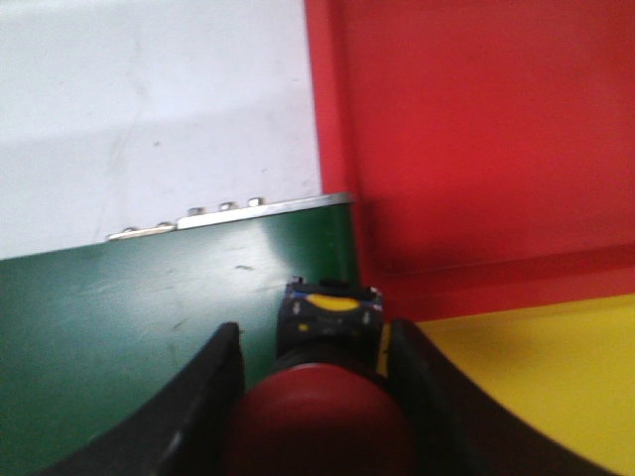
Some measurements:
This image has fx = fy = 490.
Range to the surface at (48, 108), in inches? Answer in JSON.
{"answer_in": 11.6}

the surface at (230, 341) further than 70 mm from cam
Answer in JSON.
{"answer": true}

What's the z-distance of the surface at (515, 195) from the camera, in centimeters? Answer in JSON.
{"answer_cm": 28.5}

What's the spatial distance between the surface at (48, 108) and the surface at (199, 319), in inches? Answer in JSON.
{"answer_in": 6.9}

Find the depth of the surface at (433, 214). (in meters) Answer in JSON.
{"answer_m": 0.285}

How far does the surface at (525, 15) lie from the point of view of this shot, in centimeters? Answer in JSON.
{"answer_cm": 29.3}

